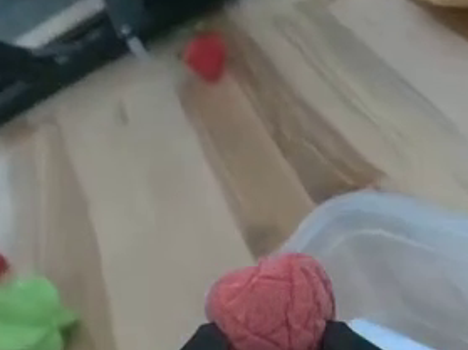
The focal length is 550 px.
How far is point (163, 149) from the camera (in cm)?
39.0
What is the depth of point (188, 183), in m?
0.357
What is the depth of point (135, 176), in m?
0.384
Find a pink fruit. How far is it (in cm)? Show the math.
Location: (267, 313)
Edge pixels: (227, 339), (332, 295)
Size in pixels = sqrt((332 - 227)^2 + (339 - 295)^2) = 114 px
Real size: about 2.2 cm
Depth = focal length * real size / size in pixels = 550 * 2.2 / 114 = 10.6 cm
